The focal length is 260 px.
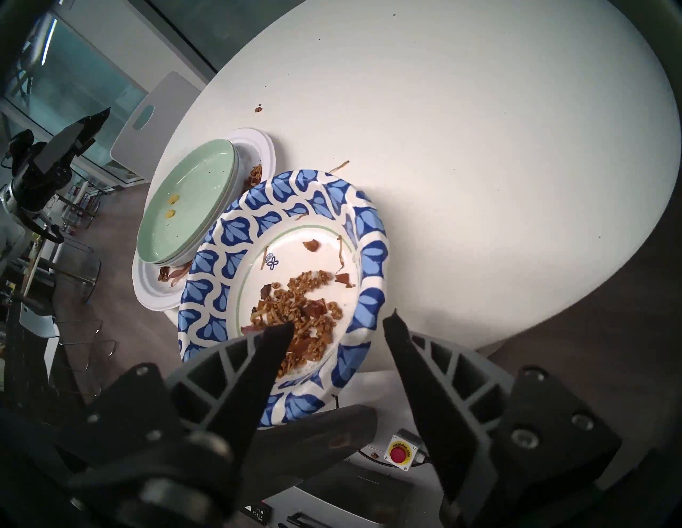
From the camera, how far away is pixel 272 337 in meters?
0.10

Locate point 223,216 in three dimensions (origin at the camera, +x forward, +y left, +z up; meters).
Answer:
(0.221, 0.099, 0.037)

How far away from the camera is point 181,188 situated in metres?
0.36

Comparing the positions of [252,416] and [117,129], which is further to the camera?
[117,129]

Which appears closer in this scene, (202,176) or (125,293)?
(202,176)

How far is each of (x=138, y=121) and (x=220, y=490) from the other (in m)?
1.32

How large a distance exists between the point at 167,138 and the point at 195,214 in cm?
90.5

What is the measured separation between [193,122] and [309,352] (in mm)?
596

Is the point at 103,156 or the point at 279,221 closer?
the point at 279,221

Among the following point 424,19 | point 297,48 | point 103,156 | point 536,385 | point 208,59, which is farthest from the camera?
point 103,156

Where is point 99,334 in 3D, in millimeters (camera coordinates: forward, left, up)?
(2116, 2300, -738)

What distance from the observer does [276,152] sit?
30.8 centimetres

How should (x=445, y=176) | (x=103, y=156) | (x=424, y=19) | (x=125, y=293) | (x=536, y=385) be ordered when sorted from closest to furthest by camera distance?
1. (x=536, y=385)
2. (x=445, y=176)
3. (x=424, y=19)
4. (x=125, y=293)
5. (x=103, y=156)

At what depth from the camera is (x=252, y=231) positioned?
0.23m

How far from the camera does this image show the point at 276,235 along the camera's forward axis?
234 millimetres

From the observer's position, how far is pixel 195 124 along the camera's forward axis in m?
0.52

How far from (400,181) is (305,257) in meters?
0.10

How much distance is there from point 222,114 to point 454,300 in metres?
0.52

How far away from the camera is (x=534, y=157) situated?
0.16 meters

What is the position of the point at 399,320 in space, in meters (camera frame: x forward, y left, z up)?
(0.116, -0.028, -0.028)

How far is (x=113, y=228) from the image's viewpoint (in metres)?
2.98

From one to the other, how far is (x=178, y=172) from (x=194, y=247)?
17.8 cm

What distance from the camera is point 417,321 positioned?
15.8 centimetres
